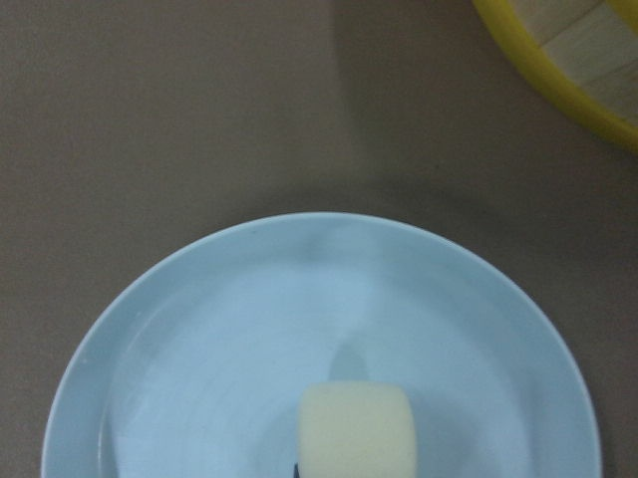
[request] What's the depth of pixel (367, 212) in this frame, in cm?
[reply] About 16.5cm from the camera.
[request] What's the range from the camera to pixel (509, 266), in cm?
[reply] It's roughly 16.6cm from the lens.
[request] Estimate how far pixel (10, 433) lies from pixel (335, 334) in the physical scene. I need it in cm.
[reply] It's about 12.9cm.
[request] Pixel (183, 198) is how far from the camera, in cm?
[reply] Close to 16.5cm.
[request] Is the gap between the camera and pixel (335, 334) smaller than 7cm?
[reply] no
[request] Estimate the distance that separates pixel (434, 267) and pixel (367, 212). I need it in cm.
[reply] roughly 3.0cm
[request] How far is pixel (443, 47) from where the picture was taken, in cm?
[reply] I'd say 16.0cm.
